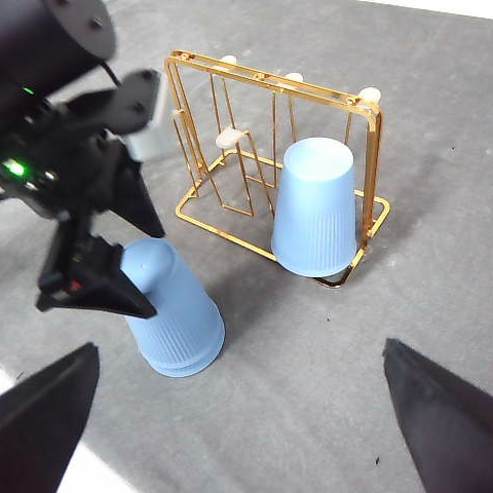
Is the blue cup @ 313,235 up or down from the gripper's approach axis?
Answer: down
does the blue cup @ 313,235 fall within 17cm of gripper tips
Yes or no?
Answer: no
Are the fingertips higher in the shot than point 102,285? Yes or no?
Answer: no
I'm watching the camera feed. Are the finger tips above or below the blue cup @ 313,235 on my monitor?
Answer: below
